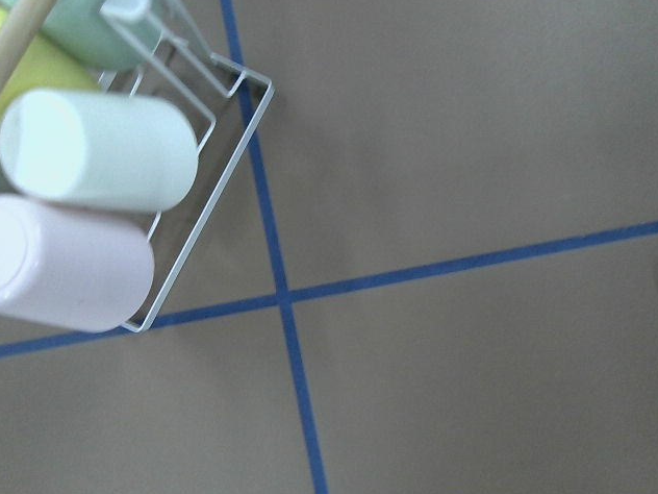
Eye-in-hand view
The estimated depth of the spot at [414, 219] from the camera is thirty-seven centimetres.
The 3D distance between the spot at [235, 310] and the spot at [302, 214] comes to nine centimetres.
From the viewpoint of this photo, the spot at [475, 215] is thirty-seven centimetres away.
The distance from the camera to the spot at [186, 355] is thirty-six centimetres.
